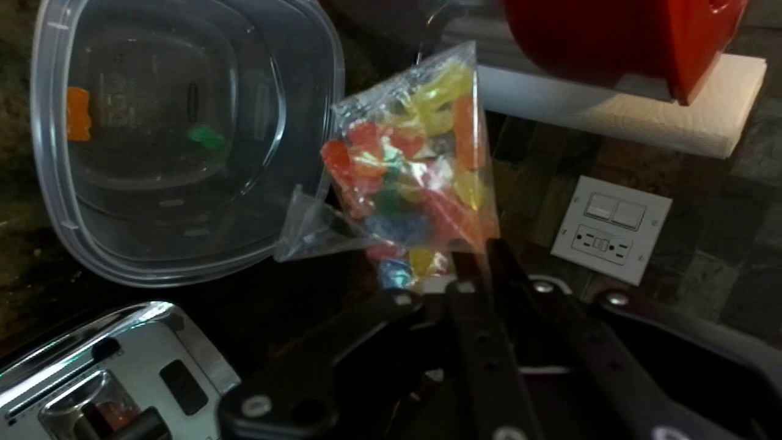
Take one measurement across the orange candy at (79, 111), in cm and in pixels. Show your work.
Physical span ≈ 2.9 cm
Endpoints: (79, 88), (79, 141)
Apparent span = 141 - 88 = 53 px
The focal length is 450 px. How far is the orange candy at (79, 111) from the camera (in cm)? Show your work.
Distance from the camera = focal length × physical span / apparent span = 450 × 2.9 / 53 = 24.6 cm
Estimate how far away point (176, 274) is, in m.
0.236
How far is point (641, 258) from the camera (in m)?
0.560
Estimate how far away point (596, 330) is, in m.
0.100
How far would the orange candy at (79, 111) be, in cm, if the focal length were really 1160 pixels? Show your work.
Distance from the camera = focal length × physical span / apparent span = 1160 × 2.9 / 53 = 63.5 cm
